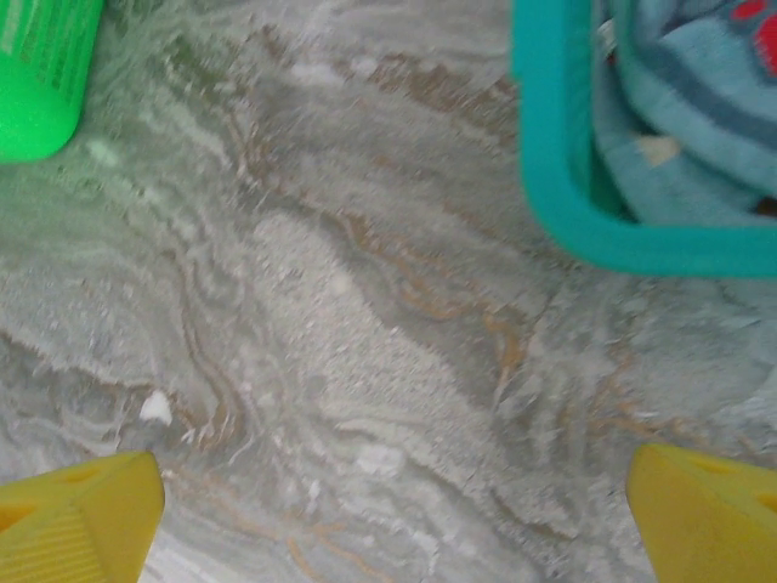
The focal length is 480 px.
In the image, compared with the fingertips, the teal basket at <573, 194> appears higher.
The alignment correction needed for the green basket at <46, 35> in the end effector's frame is 209 millimetres to the left and 91 millimetres up.
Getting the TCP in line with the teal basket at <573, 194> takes 51 millimetres to the right and 40 millimetres up.
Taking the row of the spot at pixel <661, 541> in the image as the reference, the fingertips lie above it.
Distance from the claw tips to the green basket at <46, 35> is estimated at 344 millimetres.
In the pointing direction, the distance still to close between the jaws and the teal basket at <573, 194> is 63 millimetres.
